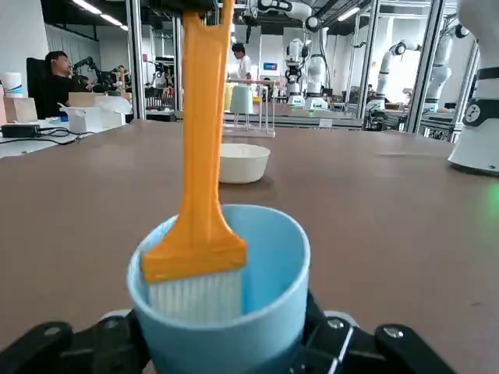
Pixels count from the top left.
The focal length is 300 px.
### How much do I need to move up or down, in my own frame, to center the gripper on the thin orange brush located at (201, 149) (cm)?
Up: 7.1 cm.

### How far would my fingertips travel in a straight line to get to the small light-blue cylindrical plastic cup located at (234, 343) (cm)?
7.2 cm.

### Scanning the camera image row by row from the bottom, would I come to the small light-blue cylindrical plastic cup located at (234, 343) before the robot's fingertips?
Yes.

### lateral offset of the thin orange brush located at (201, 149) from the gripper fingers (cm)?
Left: 0.7 cm.

